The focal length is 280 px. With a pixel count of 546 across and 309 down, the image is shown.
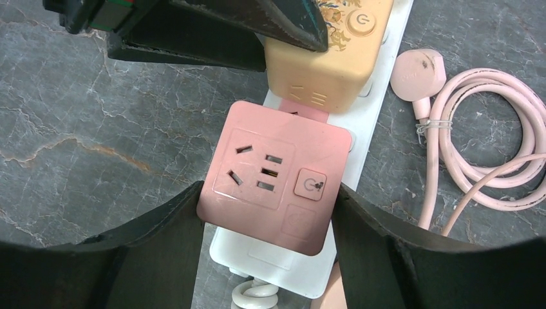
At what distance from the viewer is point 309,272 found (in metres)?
0.17

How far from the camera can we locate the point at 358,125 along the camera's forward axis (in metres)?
0.18

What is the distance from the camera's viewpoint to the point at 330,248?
17.6cm

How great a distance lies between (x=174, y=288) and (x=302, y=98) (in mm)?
122

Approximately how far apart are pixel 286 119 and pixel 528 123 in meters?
0.20

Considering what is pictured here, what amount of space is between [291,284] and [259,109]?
4.43 inches

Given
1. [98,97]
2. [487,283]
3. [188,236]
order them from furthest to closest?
[98,97] → [188,236] → [487,283]

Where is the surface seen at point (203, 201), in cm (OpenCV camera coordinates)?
(-3.1, 2.1, 12.6)

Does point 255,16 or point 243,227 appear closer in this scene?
point 255,16

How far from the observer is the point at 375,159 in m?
0.21

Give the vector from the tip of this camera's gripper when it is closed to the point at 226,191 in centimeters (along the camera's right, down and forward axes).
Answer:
(-1.9, 0.0, -2.3)

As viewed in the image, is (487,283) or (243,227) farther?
(243,227)

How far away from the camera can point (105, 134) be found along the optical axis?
0.741 feet

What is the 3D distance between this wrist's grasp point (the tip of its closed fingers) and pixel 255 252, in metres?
0.05

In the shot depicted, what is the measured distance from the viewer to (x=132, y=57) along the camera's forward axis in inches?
5.04

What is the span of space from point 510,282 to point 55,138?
285mm

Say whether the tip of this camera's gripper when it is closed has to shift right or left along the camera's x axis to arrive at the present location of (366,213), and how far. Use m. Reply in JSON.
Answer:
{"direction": "right", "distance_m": 0.035}

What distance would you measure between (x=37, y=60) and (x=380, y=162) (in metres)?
0.30

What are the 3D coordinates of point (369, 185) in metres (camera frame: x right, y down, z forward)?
(0.075, 0.023, 0.211)

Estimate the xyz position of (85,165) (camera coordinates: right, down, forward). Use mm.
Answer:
(-150, 8, 222)

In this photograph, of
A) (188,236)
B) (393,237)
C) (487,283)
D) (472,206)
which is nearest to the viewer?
(487,283)

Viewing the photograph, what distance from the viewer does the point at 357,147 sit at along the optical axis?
0.18 metres

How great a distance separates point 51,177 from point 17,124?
0.06m

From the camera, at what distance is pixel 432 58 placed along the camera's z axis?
7.36 inches

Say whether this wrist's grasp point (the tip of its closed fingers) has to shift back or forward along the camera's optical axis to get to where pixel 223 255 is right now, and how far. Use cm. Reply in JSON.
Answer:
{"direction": "forward", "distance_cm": 3.1}

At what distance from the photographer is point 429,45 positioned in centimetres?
22.7

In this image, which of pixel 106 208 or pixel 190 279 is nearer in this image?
pixel 190 279
